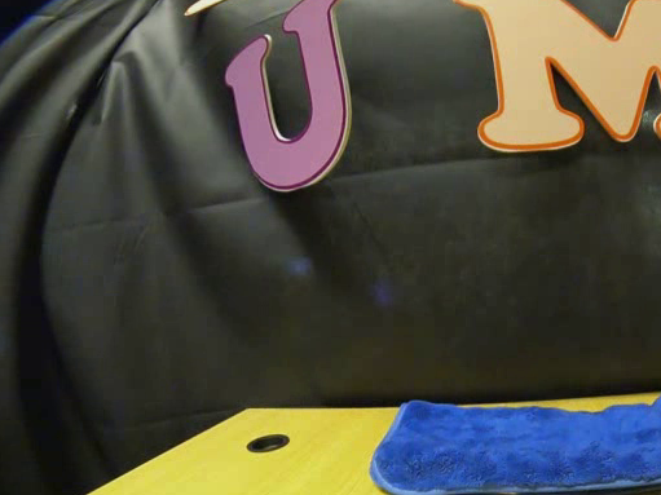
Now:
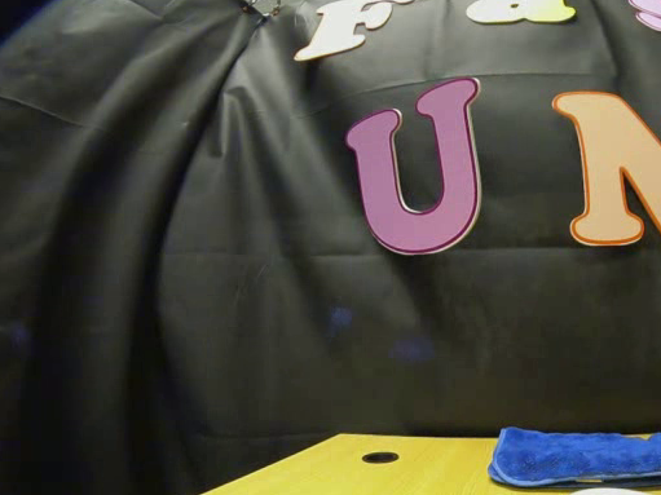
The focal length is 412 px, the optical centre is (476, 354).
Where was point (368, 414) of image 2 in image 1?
[271, 384]
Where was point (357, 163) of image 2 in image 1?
[235, 100]
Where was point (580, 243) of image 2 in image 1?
[494, 151]
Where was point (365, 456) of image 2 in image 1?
[252, 443]
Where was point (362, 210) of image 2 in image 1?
[242, 149]
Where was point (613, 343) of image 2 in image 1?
[552, 280]
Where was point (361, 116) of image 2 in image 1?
[237, 51]
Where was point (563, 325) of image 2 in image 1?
[482, 260]
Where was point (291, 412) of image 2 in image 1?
[192, 391]
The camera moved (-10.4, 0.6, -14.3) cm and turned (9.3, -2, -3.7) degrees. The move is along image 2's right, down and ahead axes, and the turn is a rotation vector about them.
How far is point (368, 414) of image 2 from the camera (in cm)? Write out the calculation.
Match in image 1: (271, 384)
Lens distortion: too large to triangulate
Depth ≈ 69.1 cm
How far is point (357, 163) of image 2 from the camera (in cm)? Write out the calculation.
Match in image 1: (235, 100)
Lens distortion: too large to triangulate
Depth ≈ 65.0 cm
